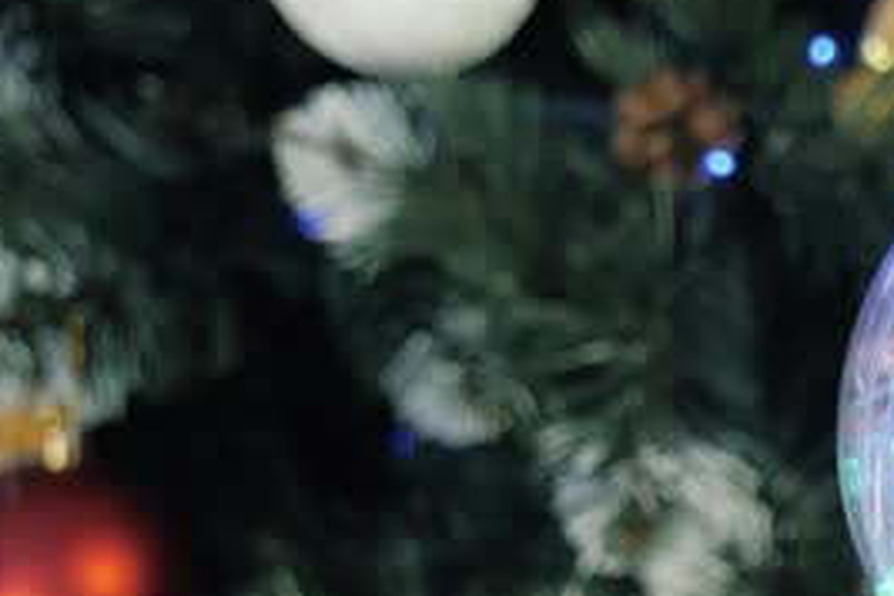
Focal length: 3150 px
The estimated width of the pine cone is 2.9 centimetres.
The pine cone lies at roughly 69.9 centimetres from the camera.
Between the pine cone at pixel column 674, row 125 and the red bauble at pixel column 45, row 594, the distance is 18.0 centimetres.
